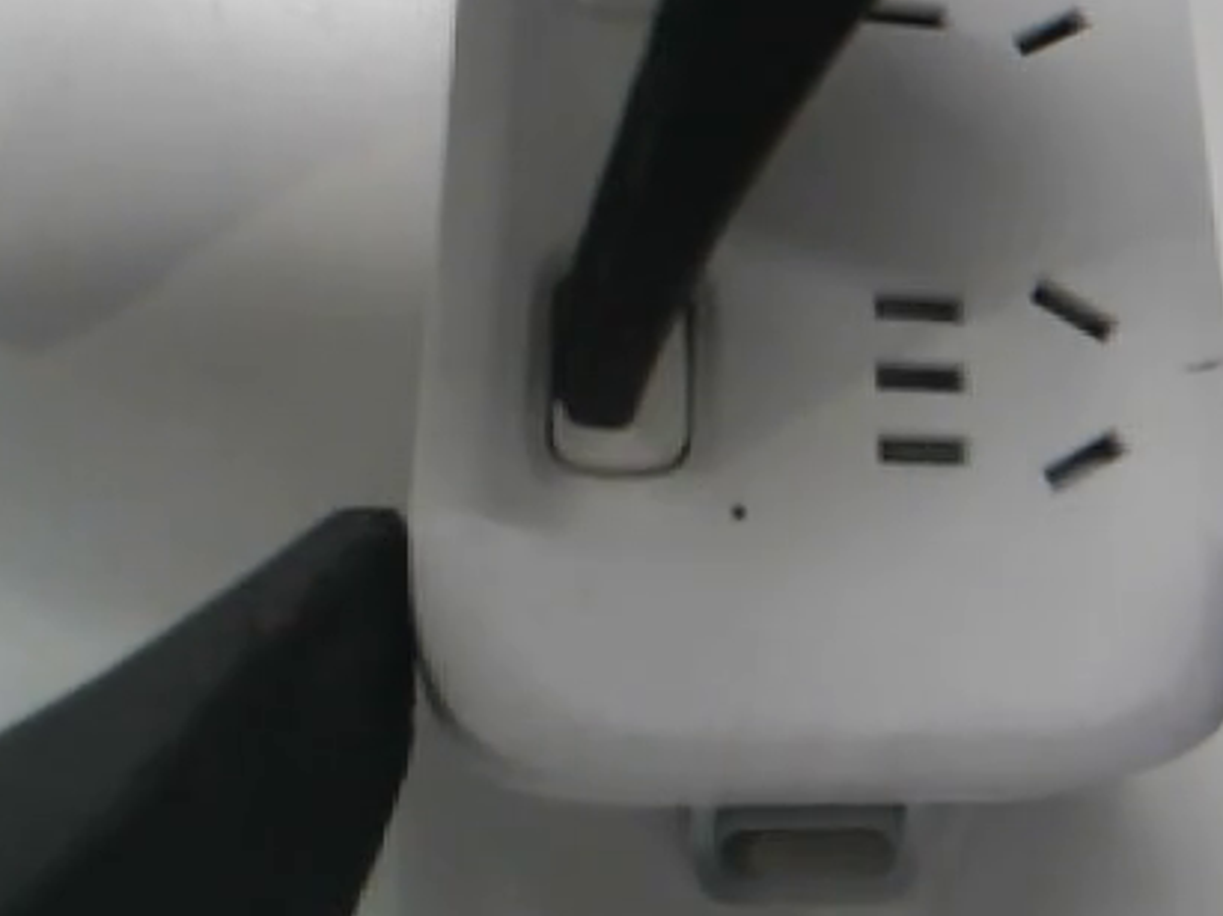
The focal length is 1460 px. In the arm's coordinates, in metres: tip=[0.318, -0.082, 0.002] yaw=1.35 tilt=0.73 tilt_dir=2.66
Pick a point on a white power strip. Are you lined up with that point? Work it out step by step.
White power strip: pixel (932, 566)
Spot straight below the gripper: (851, 674)
Error right in the picture ≈ 0.004 m
Error up in the picture ≈ 0.007 m
Picture right, in the arm's axes = (cos(yaw), sin(yaw)) = (cos(1.35), sin(1.35)) = (0.219, 0.976)
Picture up, in the arm's axes = (-sin(yaw), cos(yaw)) = (-0.976, 0.219)
Move = error right × picture right + error up × picture up = 0.004 × (0.219, 0.976) + 0.007 × (-0.976, 0.219) = (-0.006, 0.005) m
New position = tip + move = (0.318, -0.082) + (-0.006, 0.005) = (0.312, -0.077) m
Length of the move = √((-0.006)² + 0.005²) = 0.008 m
Lined up (within 0.02 m)? 0.008 < 0.02, so yes
